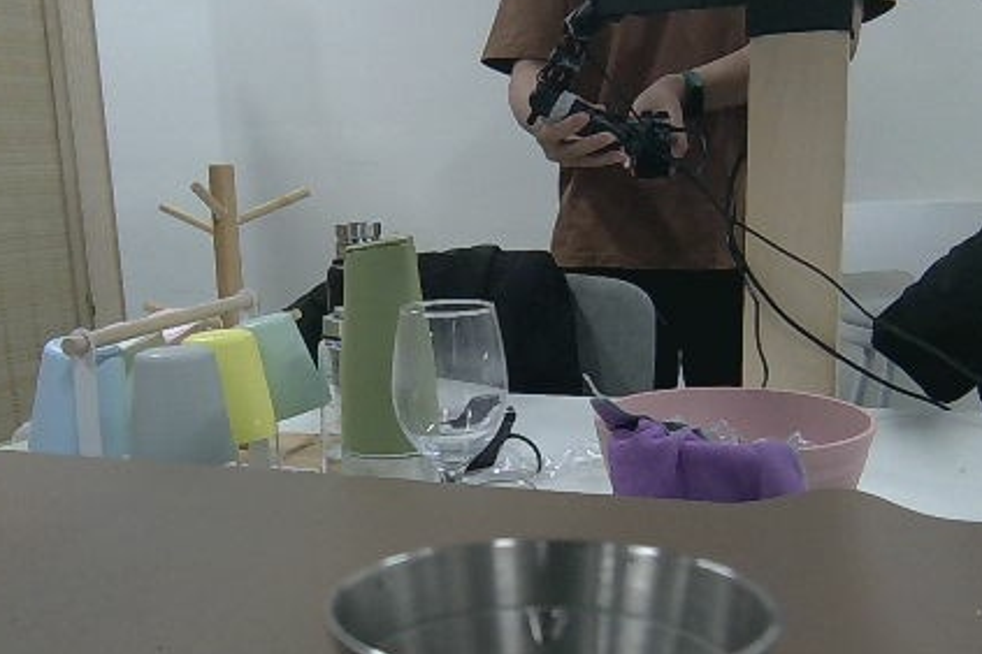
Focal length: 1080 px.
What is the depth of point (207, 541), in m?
0.546
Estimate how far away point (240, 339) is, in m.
0.833
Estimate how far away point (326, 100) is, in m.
2.663
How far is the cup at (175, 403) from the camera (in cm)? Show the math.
True span ≈ 6.4 cm
Edge pixels: (133, 403), (226, 403)
Span in the image = 226 - 133 = 93 px
Distance from the camera = focal length × true span / span in the image = 1080 × 6.4 / 93 = 74.3 cm
